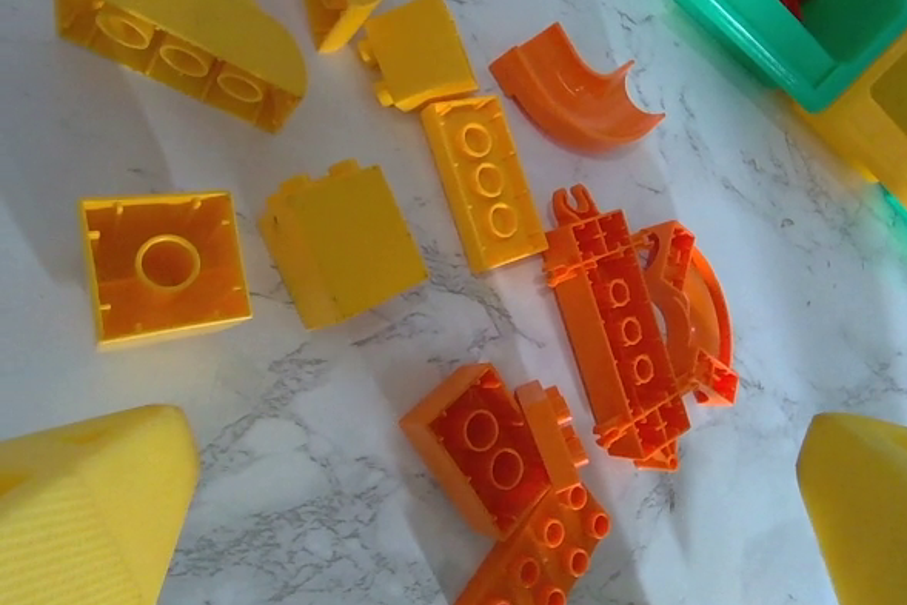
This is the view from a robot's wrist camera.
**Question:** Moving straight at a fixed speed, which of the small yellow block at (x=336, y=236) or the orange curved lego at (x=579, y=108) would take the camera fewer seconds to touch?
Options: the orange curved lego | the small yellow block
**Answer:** the small yellow block

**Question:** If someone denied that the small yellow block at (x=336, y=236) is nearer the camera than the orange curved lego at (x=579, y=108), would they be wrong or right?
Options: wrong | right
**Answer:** wrong

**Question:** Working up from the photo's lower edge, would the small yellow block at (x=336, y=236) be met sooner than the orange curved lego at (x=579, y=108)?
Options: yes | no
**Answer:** yes

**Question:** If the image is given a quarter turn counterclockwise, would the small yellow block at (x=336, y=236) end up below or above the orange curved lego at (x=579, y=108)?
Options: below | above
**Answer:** below

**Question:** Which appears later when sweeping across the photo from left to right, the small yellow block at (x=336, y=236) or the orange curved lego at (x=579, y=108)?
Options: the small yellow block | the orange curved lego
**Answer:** the orange curved lego

